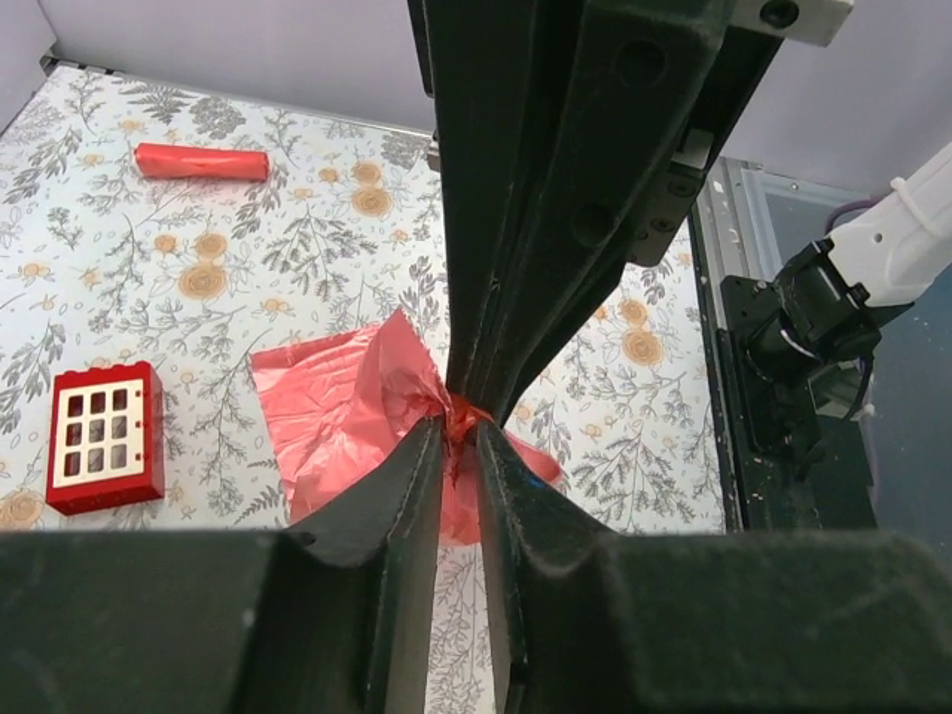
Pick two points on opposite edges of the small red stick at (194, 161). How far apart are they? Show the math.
True size ≈ 12.2 cm
Edges: (134, 160), (269, 164)
Size in pixels = √((269 - 134)² + (164 - 160)²) = 135 px
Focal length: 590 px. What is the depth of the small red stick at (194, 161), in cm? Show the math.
Distance = focal length · true size / size in pixels = 590 · 12.2 / 135 = 53.3 cm
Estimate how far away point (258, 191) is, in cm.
57.4
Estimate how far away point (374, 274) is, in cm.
54.5
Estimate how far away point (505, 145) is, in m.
0.115
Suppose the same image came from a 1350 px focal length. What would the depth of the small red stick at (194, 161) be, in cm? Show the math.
Distance = focal length · true size / size in pixels = 1350 · 12.2 / 135 = 122.0 cm
